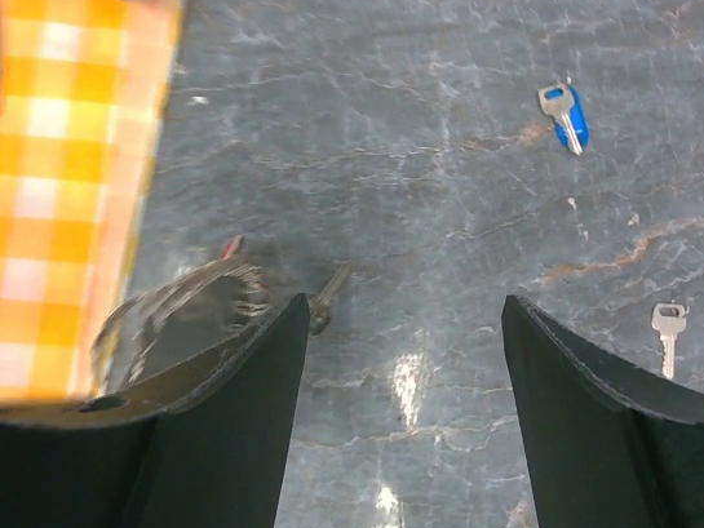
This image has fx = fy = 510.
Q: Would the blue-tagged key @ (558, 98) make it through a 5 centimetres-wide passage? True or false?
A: True.
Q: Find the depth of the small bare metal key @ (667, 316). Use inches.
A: 14.0 inches.
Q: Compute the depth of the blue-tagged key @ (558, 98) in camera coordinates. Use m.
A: 0.361 metres.
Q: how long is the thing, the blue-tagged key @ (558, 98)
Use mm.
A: 53 millimetres.
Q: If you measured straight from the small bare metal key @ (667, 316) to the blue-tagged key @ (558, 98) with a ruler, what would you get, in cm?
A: 17.3 centimetres.
